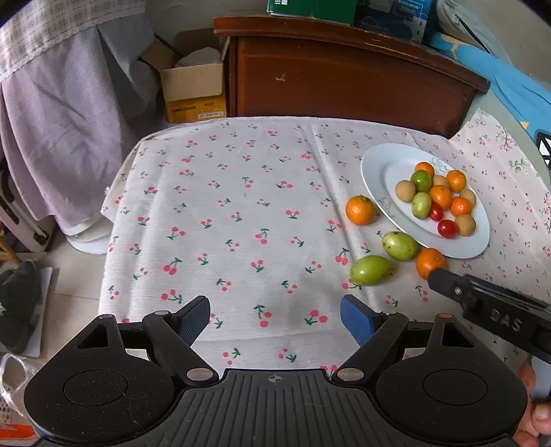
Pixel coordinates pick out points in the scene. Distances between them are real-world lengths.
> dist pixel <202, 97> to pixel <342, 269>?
0.441 m
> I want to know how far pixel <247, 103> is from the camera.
0.354 m
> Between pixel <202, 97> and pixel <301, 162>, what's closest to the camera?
pixel <301, 162>
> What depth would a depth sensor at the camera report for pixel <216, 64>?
0.395 m
